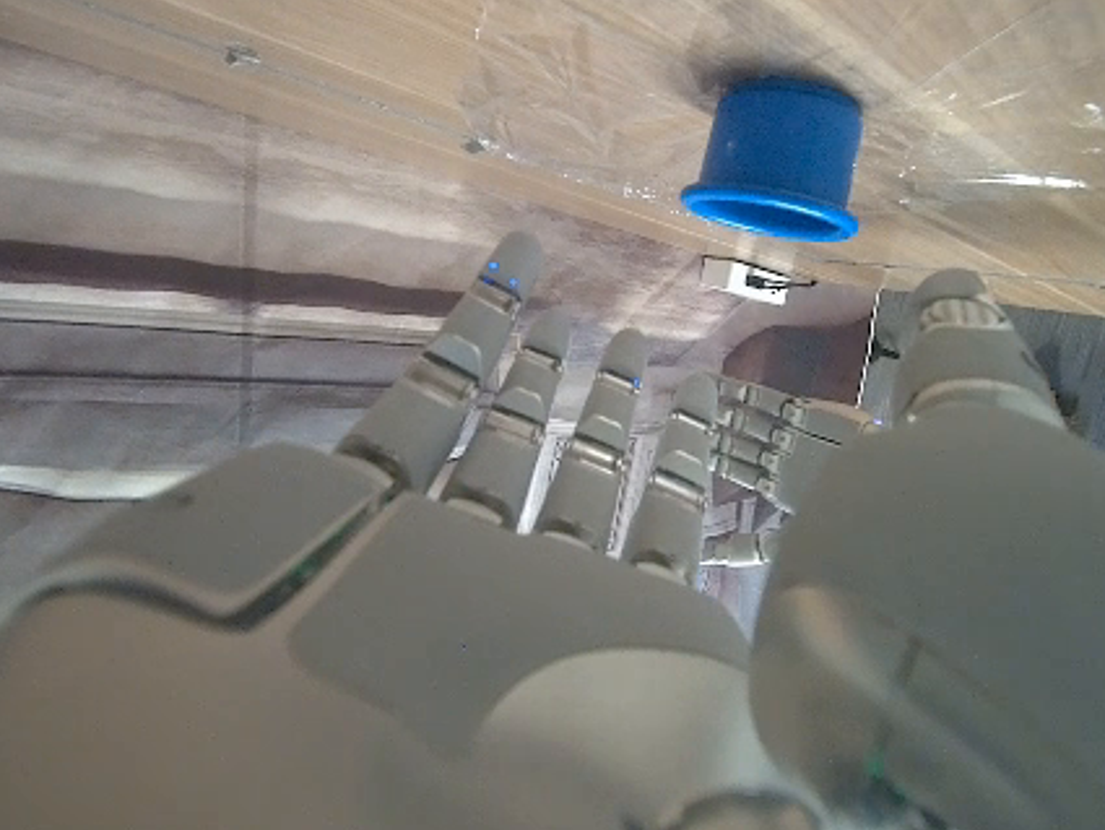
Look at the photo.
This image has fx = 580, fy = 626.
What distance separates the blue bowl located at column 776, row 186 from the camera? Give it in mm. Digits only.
232
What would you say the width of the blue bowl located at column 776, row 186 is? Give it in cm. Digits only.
5.8
